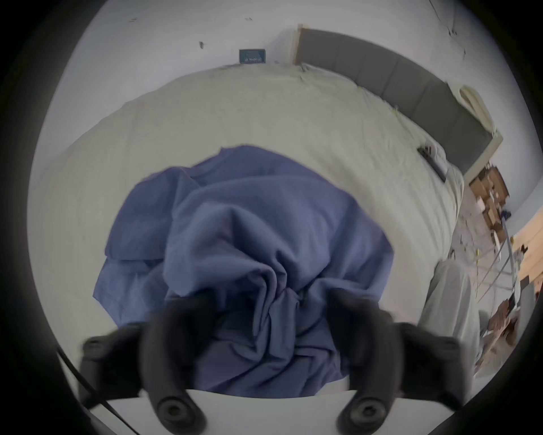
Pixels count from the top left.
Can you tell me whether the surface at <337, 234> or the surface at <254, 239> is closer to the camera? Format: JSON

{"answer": "surface at <254, 239>"}

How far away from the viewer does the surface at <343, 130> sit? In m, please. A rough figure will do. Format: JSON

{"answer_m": 0.32}

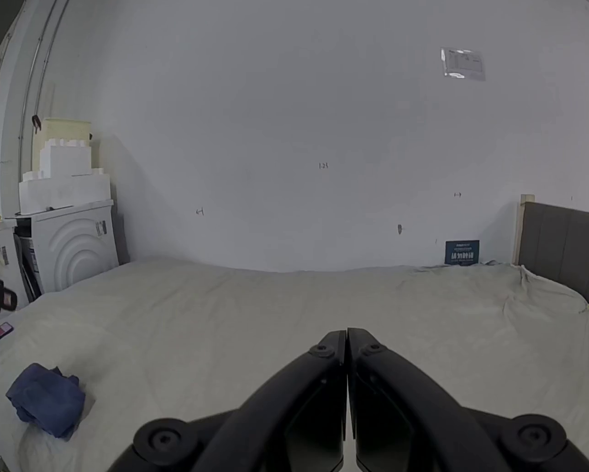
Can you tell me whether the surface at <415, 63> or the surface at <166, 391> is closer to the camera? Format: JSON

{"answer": "surface at <166, 391>"}

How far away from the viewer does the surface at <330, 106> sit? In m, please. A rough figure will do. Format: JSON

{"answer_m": 1.05}

